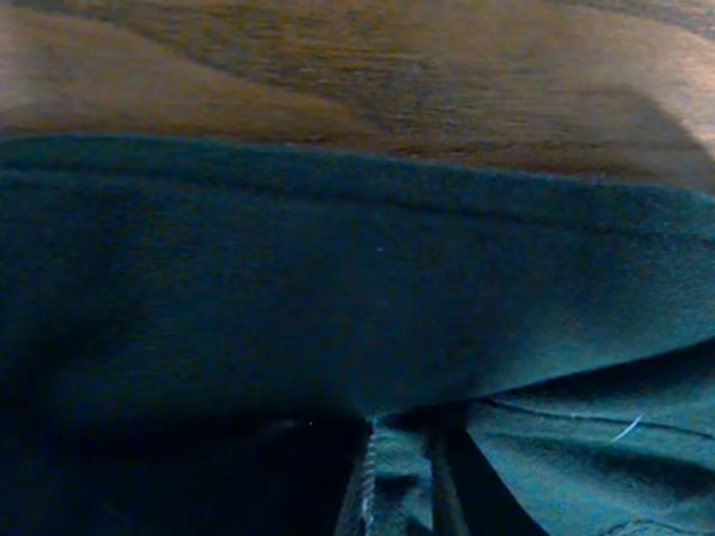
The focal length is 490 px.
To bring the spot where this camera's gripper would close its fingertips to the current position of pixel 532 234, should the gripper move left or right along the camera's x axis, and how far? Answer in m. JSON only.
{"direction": "right", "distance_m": 0.024}

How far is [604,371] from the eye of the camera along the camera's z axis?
0.095 metres

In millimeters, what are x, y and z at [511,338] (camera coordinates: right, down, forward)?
(29, 13, 89)

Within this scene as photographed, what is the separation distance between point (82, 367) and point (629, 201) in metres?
0.098

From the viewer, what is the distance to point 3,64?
66 mm

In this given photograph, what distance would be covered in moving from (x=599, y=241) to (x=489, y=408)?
0.127ft

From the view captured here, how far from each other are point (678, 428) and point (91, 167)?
125 mm

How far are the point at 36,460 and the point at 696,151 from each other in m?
0.132

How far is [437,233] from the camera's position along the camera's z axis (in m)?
0.079

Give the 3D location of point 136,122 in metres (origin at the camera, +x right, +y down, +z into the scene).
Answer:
(-0.031, -0.021, 0.071)

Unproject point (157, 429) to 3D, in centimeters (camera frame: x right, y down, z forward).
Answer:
(-3.7, 3.0, 9.3)

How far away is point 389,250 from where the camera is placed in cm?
8.0

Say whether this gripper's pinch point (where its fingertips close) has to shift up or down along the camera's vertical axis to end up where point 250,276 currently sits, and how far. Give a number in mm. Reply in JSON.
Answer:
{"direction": "up", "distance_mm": 33}

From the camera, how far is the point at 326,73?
6.9 centimetres

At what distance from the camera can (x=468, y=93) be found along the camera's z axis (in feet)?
0.233

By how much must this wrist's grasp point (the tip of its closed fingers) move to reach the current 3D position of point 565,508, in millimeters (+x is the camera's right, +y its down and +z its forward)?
(43, 23, 15)

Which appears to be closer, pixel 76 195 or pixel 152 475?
pixel 76 195

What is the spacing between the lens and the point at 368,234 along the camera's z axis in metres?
0.079

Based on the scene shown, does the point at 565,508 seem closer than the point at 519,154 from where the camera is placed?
No

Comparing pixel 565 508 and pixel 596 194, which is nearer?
pixel 596 194

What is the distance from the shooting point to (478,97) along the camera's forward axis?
0.235ft

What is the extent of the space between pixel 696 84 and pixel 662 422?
70 mm

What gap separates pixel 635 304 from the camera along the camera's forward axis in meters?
0.087

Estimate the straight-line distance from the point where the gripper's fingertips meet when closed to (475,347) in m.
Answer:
0.026

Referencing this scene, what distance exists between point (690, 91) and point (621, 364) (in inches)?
2.07
